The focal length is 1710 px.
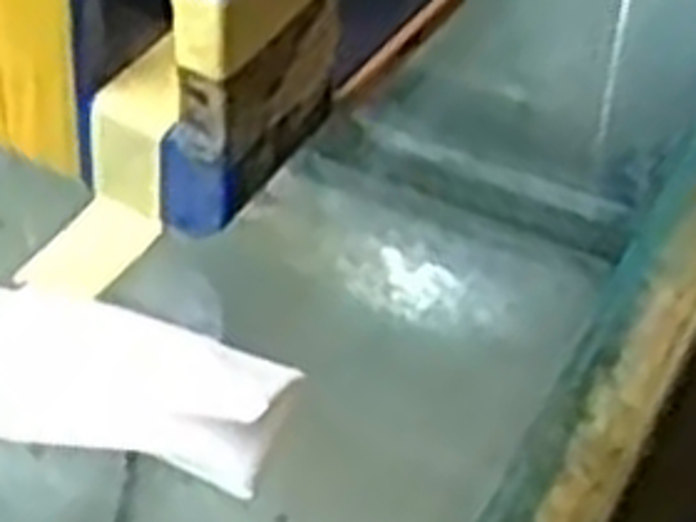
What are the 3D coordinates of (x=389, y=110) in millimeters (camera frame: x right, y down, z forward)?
(16, -61, 702)

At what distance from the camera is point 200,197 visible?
0.398 metres

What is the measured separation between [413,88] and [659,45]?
12.3 centimetres

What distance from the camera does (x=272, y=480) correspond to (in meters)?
0.566

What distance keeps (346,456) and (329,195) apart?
0.126 metres

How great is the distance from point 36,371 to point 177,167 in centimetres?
6.0

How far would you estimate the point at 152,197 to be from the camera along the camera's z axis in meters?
0.409

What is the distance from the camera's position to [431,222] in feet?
2.177

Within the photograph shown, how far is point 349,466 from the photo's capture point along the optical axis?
57.8cm

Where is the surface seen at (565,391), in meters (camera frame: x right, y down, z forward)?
(0.047, 0.029, 0.394)

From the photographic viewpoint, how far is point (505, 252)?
659 millimetres

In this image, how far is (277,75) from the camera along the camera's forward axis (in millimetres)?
388

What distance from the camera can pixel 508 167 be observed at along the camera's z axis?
68.7cm

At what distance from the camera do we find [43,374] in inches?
14.46

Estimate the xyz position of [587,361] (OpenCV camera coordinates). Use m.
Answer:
(0.053, 0.022, 0.399)
